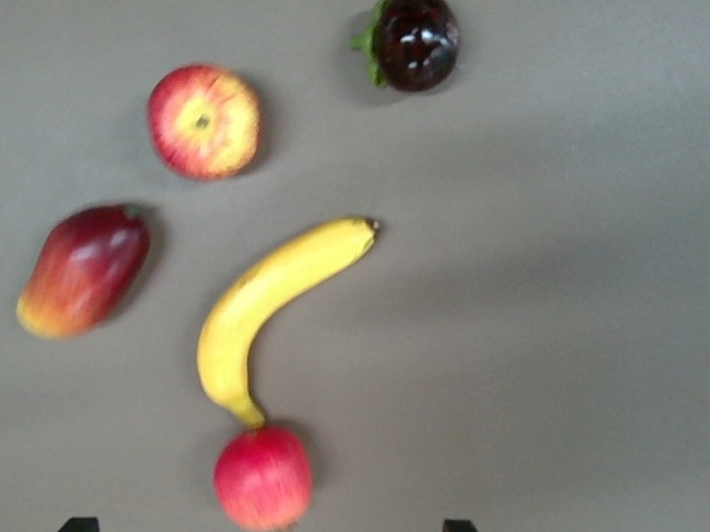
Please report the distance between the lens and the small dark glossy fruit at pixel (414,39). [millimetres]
361 millimetres
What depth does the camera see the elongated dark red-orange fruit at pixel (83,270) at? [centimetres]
41.0 centimetres
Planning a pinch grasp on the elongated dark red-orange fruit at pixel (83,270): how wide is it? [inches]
2.6 inches
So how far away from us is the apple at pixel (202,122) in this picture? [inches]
14.5 inches
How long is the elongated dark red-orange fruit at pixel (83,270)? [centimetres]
11.5 centimetres
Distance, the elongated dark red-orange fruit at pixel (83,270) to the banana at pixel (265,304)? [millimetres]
132 millimetres
